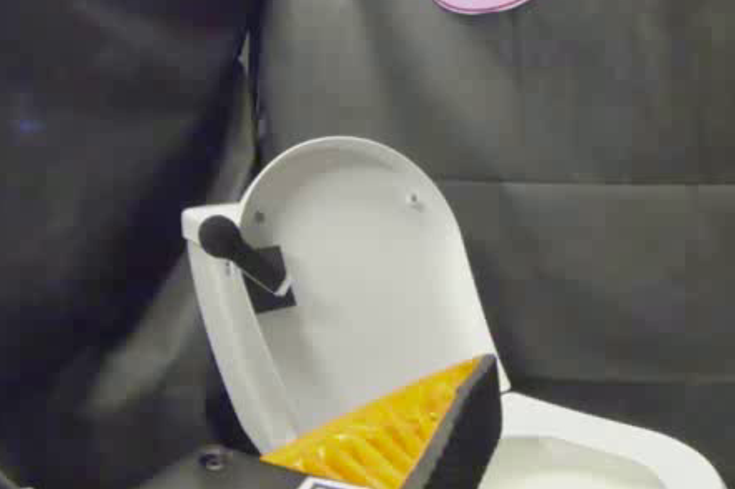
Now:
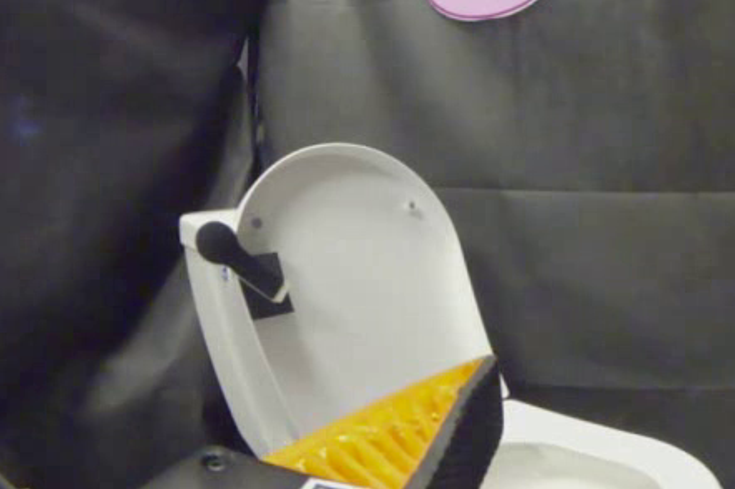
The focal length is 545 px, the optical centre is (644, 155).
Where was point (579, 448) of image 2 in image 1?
[580, 440]
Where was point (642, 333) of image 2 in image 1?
[643, 326]
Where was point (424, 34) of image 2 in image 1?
[426, 27]
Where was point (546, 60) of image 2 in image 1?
[547, 53]
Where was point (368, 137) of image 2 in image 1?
[370, 130]
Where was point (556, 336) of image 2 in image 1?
[557, 330]
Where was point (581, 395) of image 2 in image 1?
[581, 388]
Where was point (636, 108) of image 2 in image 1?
[637, 102]
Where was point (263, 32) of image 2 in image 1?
[264, 26]
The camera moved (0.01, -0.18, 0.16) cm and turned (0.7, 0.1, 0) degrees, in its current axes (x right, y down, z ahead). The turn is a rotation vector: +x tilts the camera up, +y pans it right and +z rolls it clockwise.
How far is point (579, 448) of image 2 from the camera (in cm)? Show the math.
In image 1: (580, 440)
Lens distortion: too large to triangulate
Estimated depth ≈ 45.8 cm
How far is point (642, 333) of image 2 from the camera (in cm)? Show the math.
In image 1: (643, 326)
Lens distortion: too large to triangulate
Estimated depth ≈ 82.4 cm
